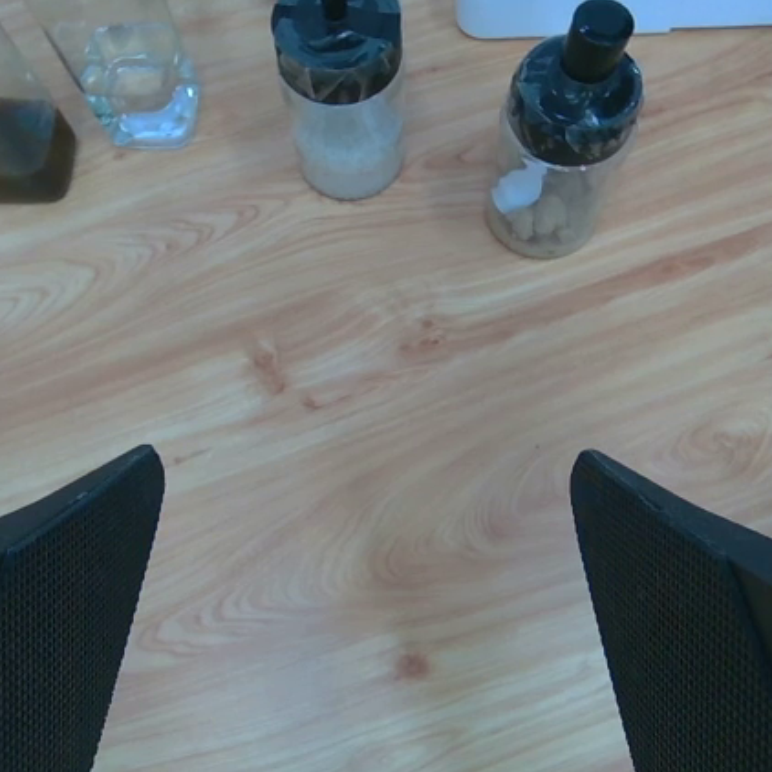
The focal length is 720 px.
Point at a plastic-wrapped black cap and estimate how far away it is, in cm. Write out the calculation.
Location: (604, 26)
Endpoints: (570, 31), (624, 52)
Size in pixels = sqrt((624 - 570)**2 + (52 - 31)**2) = 58 px
Physical size ~ 2.4 cm
Distance = focal length * physical size / size in pixels = 720 * 2.4 / 58 = 29.8 cm
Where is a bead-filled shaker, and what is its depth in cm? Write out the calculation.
Location: (575, 92)
Endpoints: (502, 112), (632, 143)
Size in pixels = sqrt((632 - 502)**2 + (143 - 112)**2) = 134 px
Physical size ~ 6.1 cm
Distance = focal length * physical size / size in pixels = 720 * 6.1 / 134 = 32.8 cm
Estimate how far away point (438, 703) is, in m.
0.336
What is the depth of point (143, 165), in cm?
43.9
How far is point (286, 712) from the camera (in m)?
0.339
